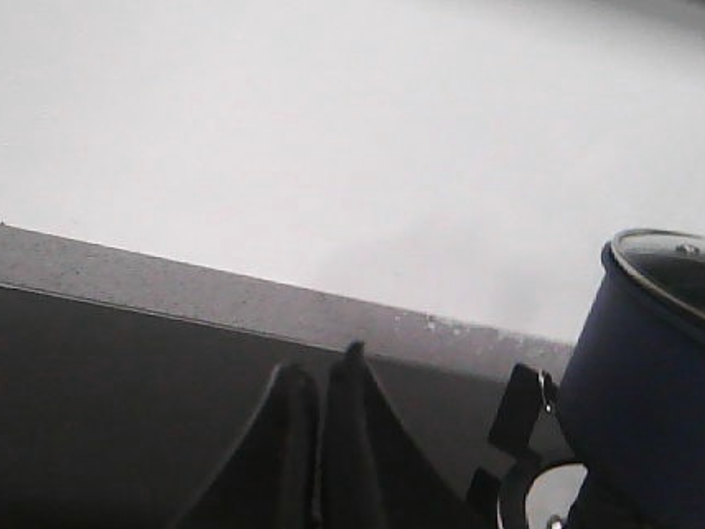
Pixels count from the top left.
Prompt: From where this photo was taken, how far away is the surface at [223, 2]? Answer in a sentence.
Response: In this image, the depth of the surface at [223, 2] is roughly 522 mm.

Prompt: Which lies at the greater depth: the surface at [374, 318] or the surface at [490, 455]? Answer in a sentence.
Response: Between the surface at [374, 318] and the surface at [490, 455], the greater distance from the camera belongs to the surface at [374, 318].

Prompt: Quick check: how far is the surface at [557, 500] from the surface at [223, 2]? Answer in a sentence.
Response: The segment joining the surface at [557, 500] and the surface at [223, 2] has a length of 360 mm.

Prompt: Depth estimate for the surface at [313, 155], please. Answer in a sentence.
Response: From the lens, the surface at [313, 155] is about 574 mm away.

